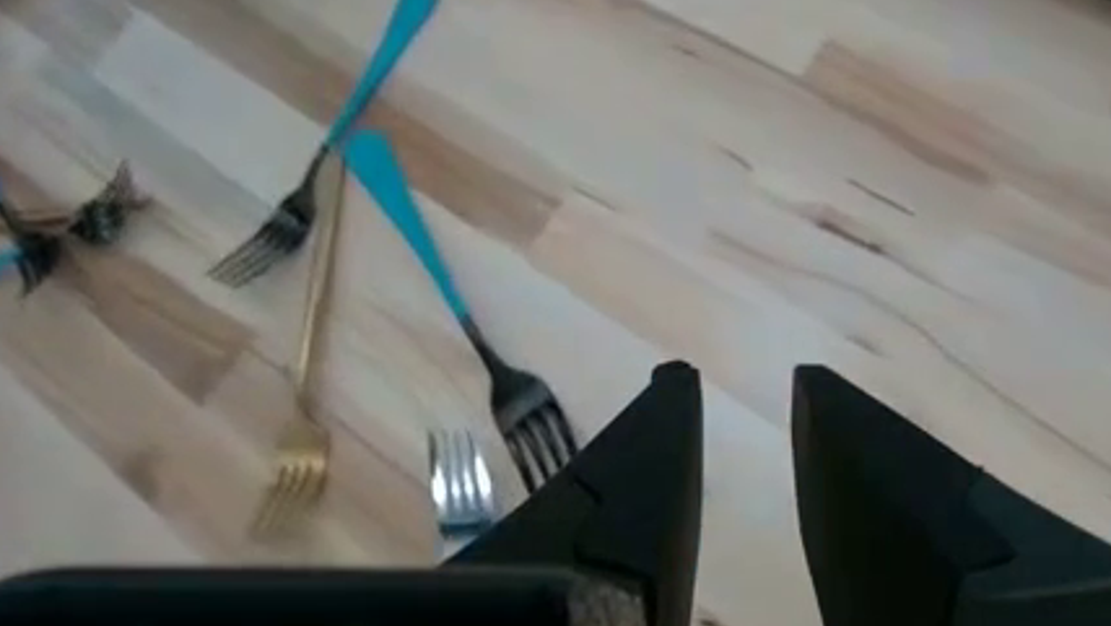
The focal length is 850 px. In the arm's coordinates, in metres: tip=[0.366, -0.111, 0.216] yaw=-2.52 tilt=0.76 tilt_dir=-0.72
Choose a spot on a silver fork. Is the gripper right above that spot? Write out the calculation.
Silver fork: at (463, 476)
Spot straight below the gripper: (829, 525)
Error right in the picture: about -0.142 m
Error up in the picture: about 0.019 m
Picture right, in the arm's axes = (cos(yaw), sin(yaw)) = (cos(-2.52), sin(-2.52)) = (-0.813, -0.582)
Picture up, in the arm's axes = (-sin(yaw), cos(yaw)) = (0.582, -0.813)
Move = error right * picture right + error up * picture up = -0.142 * (-0.813, -0.582) + 0.019 * (0.582, -0.813) = (0.127, 0.067) m
Goal = tip + move = (0.366, -0.111) + (0.127, 0.067) = (0.493, -0.044) m
Distance to move = sqrt(0.127^2 + 0.067^2) = 0.144 m
Lined up (within 0.02 m)? 0.144 >= 0.02, so no
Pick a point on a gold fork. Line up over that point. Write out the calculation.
Gold fork: at (307, 372)
Spot straight below the gripper: (829, 525)
Error right in the picture: about -0.217 m
Error up in the picture: about 0.064 m
Picture right, in the arm's axes = (cos(yaw), sin(yaw)) = (cos(-2.52), sin(-2.52)) = (-0.813, -0.582)
Picture up, in the arm's axes = (-sin(yaw), cos(yaw)) = (0.582, -0.813)
Move = error right * picture right + error up * picture up = -0.217 * (-0.813, -0.582) + 0.064 * (0.582, -0.813) = (0.214, 0.074) m
Goal = tip + move = (0.366, -0.111) + (0.214, 0.074) = (0.580, -0.037) m
Distance to move = sqrt(0.214^2 + 0.074^2) = 0.226 m
Lined up already (within 0.02 m)? 0.226 >= 0.02, so no
